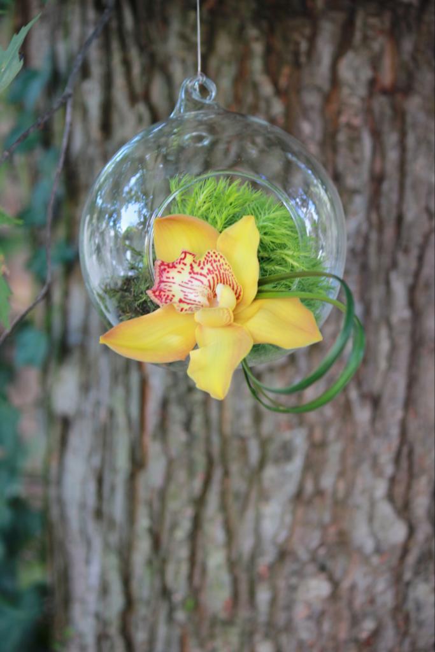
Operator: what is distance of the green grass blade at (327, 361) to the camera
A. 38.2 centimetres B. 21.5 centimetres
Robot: A
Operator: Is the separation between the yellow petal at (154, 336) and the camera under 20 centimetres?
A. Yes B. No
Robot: B
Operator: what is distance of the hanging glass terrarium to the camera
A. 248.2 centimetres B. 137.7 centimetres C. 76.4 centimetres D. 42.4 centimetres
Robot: D
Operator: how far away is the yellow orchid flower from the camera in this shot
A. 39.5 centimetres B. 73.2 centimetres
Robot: A
